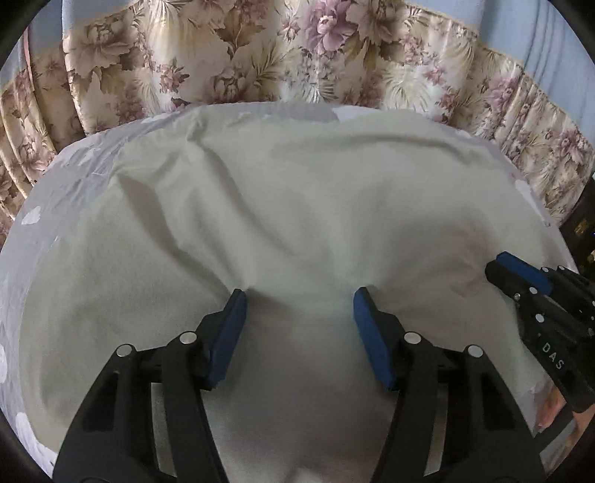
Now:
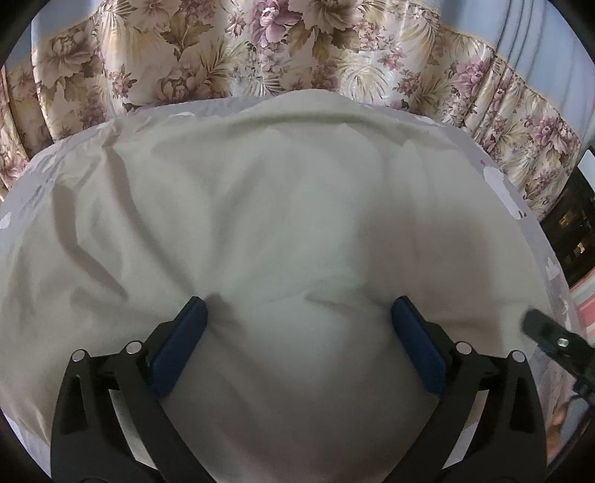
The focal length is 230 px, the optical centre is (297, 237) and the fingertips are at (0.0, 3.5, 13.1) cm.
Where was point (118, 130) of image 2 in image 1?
[204, 124]
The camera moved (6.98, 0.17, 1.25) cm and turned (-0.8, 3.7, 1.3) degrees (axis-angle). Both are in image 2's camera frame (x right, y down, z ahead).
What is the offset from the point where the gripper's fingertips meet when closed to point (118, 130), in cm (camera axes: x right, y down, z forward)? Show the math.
In image 1: (204, 124)
Lens distortion: too large to triangulate
Depth by eye ≈ 13.8 cm
Right of the camera ≈ -15.6 cm
Down from the camera ≈ -9.3 cm
From the fingertips = (right, down, depth) - fingertips = (-15.6, -9.3, 13.8) - (0.0, 3.5, 13.1) = (-15.6, -12.8, 0.7) cm
Between the fingers? no
